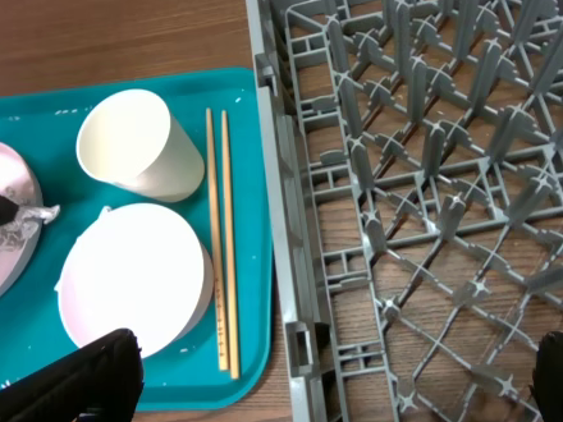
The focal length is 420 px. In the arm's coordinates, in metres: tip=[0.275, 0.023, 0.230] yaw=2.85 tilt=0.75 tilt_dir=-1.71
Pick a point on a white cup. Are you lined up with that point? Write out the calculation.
White cup: pixel (137, 152)
Going straight down, the gripper lands at: (379, 341)
Error right in the image ≈ -0.179 m
Error up in the image ≈ 0.135 m
Image right, in the arm's axes = (cos(yaw), sin(yaw)) = (cos(2.85), sin(2.85)) = (-0.958, 0.287)
Image up, in the arm's axes = (-sin(yaw), cos(yaw)) = (-0.287, -0.958)
Move = error right · image right + error up · image up = -0.179 · (-0.958, 0.287) + 0.135 · (-0.287, -0.958) = (0.133, -0.181) m
Target = tip + move = (0.275, 0.023) + (0.133, -0.181) = (0.408, -0.158) m
Length of the move = √(0.133² + (-0.181)²) = 0.225 m
Lined up (within 0.02 m)? 0.225 ≥ 0.02, so no
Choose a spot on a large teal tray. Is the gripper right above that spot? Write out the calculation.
Large teal tray: pixel (5, 342)
Going straight down, the gripper lands at: (379, 341)
Error right in the image ≈ -0.330 m
Error up in the image ≈ -0.006 m
Image right, in the arm's axes = (cos(yaw), sin(yaw)) = (cos(2.85), sin(2.85)) = (-0.958, 0.287)
Image up, in the arm's axes = (-sin(yaw), cos(yaw)) = (-0.287, -0.958)
Move = error right · image right + error up · image up = -0.330 · (-0.958, 0.287) + (-0.006) · (-0.287, -0.958) = (0.318, -0.089) m
Target = tip + move = (0.275, 0.023) + (0.318, -0.089) = (0.593, -0.066) m
Length of the move = √(0.318² + (-0.089)²) = 0.330 m
Lined up (within 0.02 m)? 0.330 ≥ 0.02, so no
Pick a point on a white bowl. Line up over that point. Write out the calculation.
White bowl: pixel (133, 285)
Going straight down, the gripper lands at: (379, 341)
Error right in the image ≈ -0.202 m
Error up in the image ≈ 0.041 m
Image right, in the arm's axes = (cos(yaw), sin(yaw)) = (cos(2.85), sin(2.85)) = (-0.958, 0.287)
Image up, in the arm's axes = (-sin(yaw), cos(yaw)) = (-0.287, -0.958)
Move = error right · image right + error up · image up = -0.202 · (-0.958, 0.287) + 0.041 · (-0.287, -0.958) = (0.182, -0.097) m
Target = tip + move = (0.275, 0.023) + (0.182, -0.097) = (0.457, -0.074) m
Length of the move = √(0.182² + (-0.097)²) = 0.206 m
Lined up already (within 0.02 m)? 0.206 ≥ 0.02, so no
